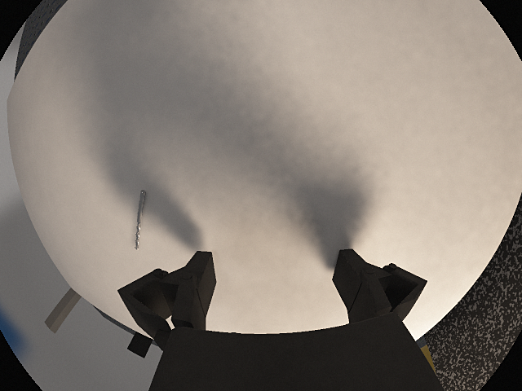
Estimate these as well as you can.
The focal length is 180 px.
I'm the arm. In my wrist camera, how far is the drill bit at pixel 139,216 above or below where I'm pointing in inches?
1.1 inches up
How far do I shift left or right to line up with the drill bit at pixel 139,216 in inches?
3.4 inches to the left
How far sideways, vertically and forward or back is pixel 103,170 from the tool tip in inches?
4.6 inches to the left, then 2.3 inches up, then 0.4 inches forward
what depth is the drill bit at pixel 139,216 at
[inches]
Approx. 3.9 inches
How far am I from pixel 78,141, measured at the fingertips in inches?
Approx. 6.7 inches
